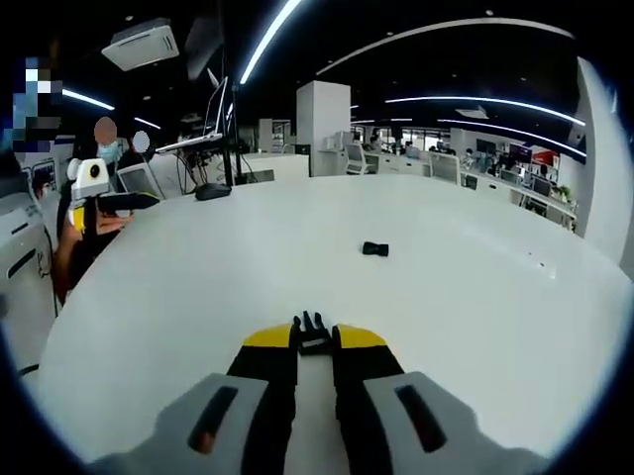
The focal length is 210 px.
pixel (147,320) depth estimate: 12 cm
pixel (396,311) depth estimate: 15 cm
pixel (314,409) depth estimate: 8 cm
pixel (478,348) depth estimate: 10 cm
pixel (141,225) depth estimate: 33 cm
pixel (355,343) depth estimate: 8 cm
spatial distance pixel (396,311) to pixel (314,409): 10 cm
